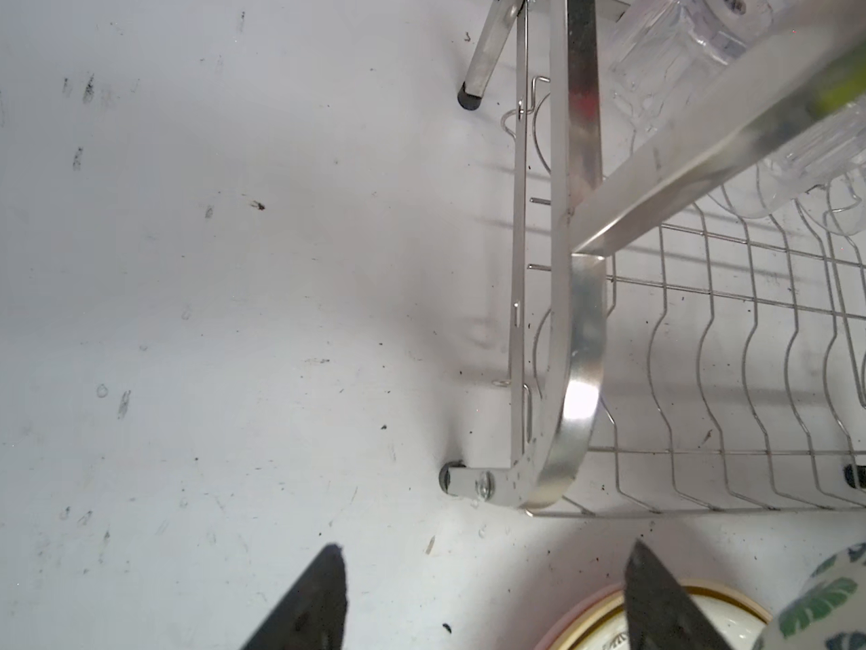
To line up with the dish rack near (704, 395), the gripper must shift right.
The photo places the dish rack near (704, 395) at a depth of 314 millimetres.
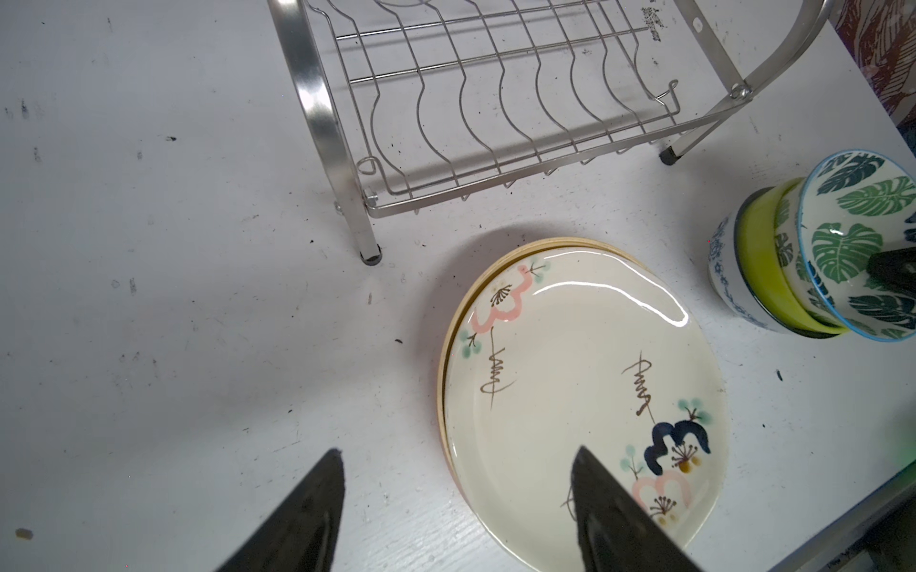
To line up with the cream floral ceramic plate near (577, 356), the gripper must shift right.
The photo places the dish rack near (456, 96) at a depth of 299 millimetres.
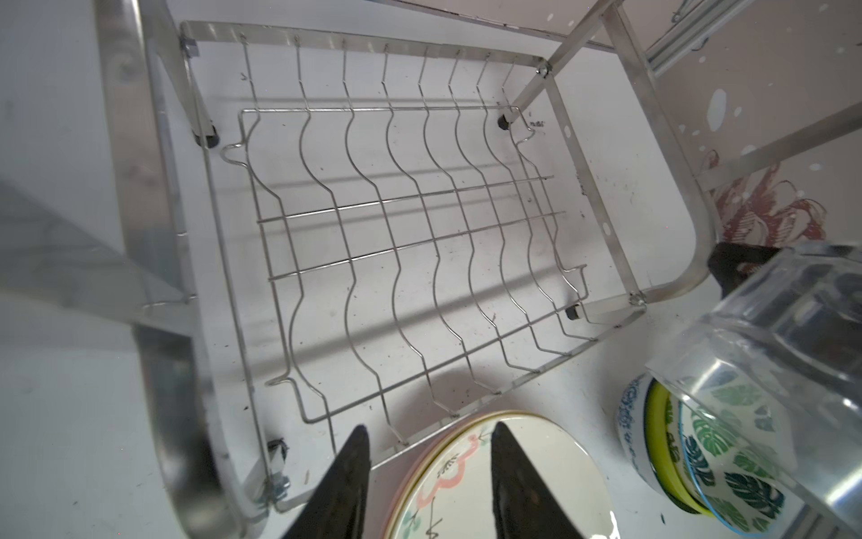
To line up with the cream floral plate near (444, 508), the gripper must shift right.
The photo places the cream floral plate near (444, 508) at a depth of 209 millimetres.
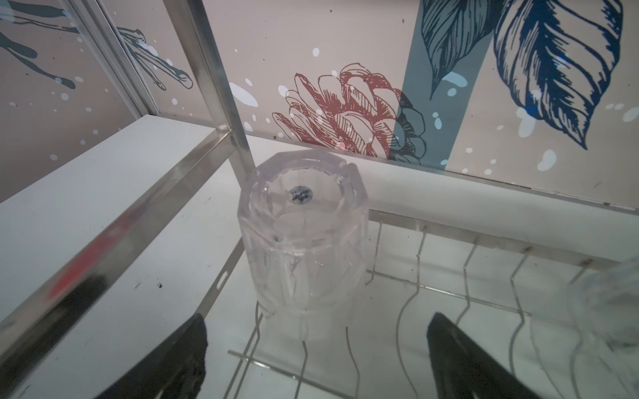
To line up with the dish rack near (453, 281), the gripper must shift right.
The photo places the dish rack near (453, 281) at a depth of 221 millimetres.
